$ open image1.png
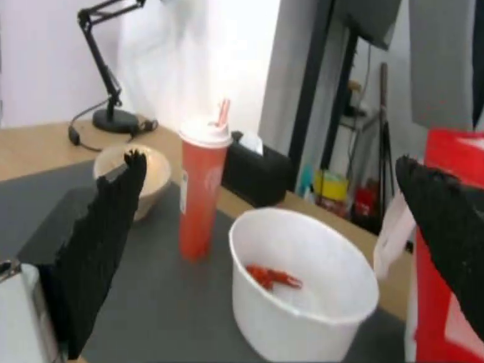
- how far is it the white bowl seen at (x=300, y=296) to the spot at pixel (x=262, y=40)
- approx 24.3 inches
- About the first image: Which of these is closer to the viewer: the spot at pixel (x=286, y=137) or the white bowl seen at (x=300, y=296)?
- It's the white bowl seen at (x=300, y=296).
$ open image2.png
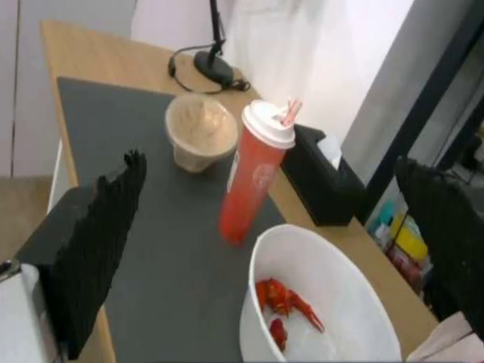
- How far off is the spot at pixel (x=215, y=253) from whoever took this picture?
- I'd estimate 20.7 inches.
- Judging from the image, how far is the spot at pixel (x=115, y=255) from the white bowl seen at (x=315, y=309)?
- Around 18.8 inches, point to point.
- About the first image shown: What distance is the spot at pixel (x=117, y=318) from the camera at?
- Estimated at 16.9 inches.
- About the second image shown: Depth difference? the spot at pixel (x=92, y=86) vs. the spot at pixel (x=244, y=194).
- Around 6.5 inches deeper.
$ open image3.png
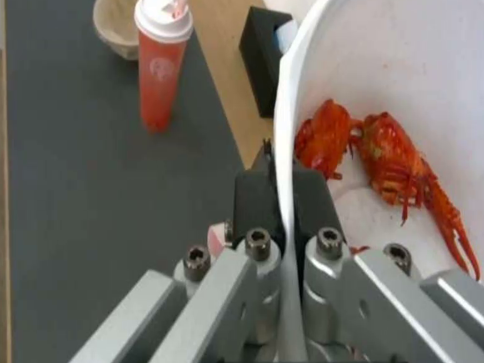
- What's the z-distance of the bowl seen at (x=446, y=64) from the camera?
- Roughly 7.3 inches from the viewpoint.
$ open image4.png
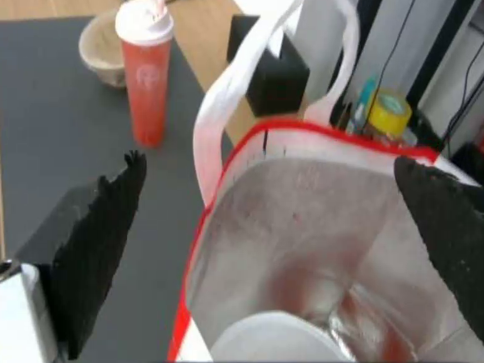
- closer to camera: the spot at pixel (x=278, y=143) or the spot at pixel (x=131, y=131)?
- That's the spot at pixel (x=278, y=143).
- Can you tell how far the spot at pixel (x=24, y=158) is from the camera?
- That's 20.6 inches.
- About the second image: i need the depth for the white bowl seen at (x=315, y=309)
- Depth: 20.6 inches.
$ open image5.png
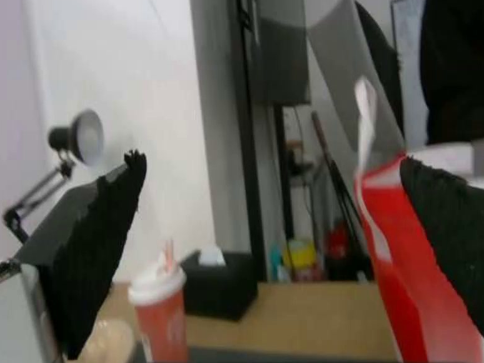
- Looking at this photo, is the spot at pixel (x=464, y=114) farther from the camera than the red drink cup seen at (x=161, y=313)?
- Yes.
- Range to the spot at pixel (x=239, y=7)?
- I'd say 37.9 inches.
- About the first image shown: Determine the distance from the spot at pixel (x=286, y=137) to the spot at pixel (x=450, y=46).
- 40.6 inches
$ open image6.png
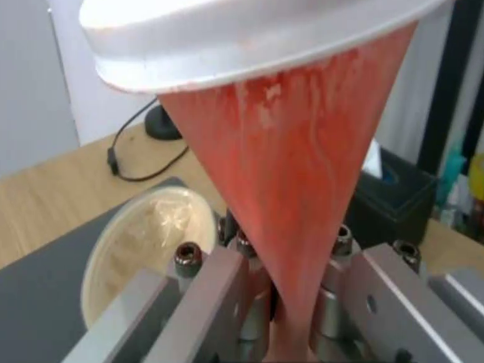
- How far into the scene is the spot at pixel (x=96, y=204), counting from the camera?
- Approximately 22.6 inches.
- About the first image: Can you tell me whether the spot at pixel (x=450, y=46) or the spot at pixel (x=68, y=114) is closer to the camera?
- The spot at pixel (x=68, y=114), by the look of it.
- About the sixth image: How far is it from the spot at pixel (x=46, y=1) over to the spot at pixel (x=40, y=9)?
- Looks like 1.1 inches.
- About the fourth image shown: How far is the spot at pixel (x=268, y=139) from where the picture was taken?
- 9.6 inches or so.
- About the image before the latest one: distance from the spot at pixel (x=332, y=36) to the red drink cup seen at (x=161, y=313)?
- Estimated: 64.1 inches.
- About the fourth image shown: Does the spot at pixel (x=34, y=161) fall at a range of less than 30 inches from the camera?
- Yes.
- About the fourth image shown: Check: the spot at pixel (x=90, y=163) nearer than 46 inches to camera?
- Yes.
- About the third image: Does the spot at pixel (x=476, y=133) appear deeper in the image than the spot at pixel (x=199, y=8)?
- No.
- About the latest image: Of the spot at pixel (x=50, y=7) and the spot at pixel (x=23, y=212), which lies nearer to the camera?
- The spot at pixel (x=23, y=212), I think.
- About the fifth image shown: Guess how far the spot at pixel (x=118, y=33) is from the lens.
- I'd say 39.8 inches.
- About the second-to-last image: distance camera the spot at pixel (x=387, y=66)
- Approximately 67.7 inches.
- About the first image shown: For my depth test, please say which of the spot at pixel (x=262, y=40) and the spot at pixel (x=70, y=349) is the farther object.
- The spot at pixel (x=262, y=40) sits farther back.
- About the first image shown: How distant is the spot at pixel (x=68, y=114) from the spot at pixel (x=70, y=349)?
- Around 56.0 inches.
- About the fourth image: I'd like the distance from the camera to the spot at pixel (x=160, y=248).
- I'd say 19.2 inches.
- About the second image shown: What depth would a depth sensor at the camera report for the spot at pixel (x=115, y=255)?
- Estimated at 3.9 inches.
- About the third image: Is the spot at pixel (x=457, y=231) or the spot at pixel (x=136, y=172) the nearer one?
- It's the spot at pixel (x=457, y=231).
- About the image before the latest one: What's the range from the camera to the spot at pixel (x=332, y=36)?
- About 68.5 inches from the camera.
